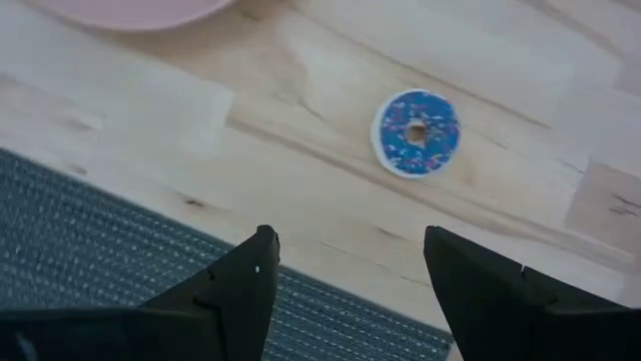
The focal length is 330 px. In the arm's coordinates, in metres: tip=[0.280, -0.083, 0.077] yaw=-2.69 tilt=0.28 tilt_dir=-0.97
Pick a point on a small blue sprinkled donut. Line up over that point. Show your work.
Small blue sprinkled donut: pixel (416, 132)
Spot straight below the gripper: (346, 201)
Gap right in the picture: about 0.037 m
Gap up in the picture: about 0.040 m
Picture right, in the arm's axes = (cos(yaw), sin(yaw)) = (cos(-2.69), sin(-2.69)) = (-0.900, -0.436)
Picture up, in the arm's axes = (-sin(yaw), cos(yaw)) = (0.436, -0.900)
Move = gap right * picture right + gap up * picture up = 0.037 * (-0.900, -0.436) + 0.040 * (0.436, -0.900) = (-0.016, -0.052) m
Target = tip + move = (0.280, -0.083) + (-0.016, -0.052) = (0.264, -0.135) m
Distance to move = sqrt((-0.016)^2 + (-0.052)^2) = 0.054 m
Lined up to begin with (within 0.02 m)? 0.054 >= 0.02, so no
